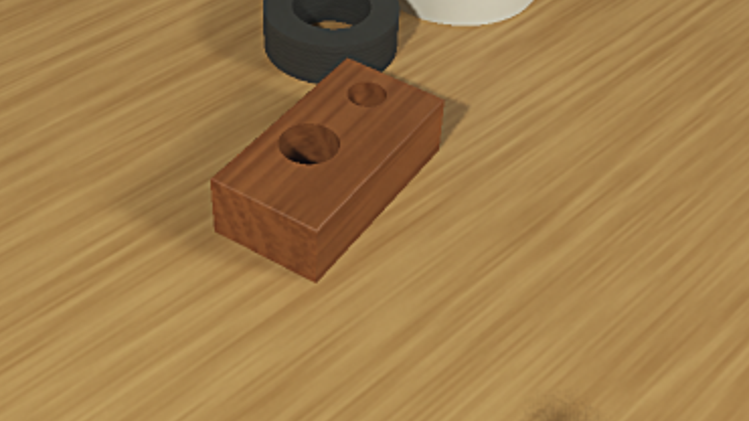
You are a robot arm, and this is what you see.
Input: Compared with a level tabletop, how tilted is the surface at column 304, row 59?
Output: 90 degrees
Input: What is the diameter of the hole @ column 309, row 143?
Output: 21 millimeters
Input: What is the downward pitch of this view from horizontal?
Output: 45 degrees
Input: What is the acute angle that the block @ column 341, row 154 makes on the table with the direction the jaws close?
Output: 57 degrees
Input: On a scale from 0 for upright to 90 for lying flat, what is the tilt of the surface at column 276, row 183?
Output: 90 degrees
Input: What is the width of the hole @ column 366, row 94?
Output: 14 millimeters
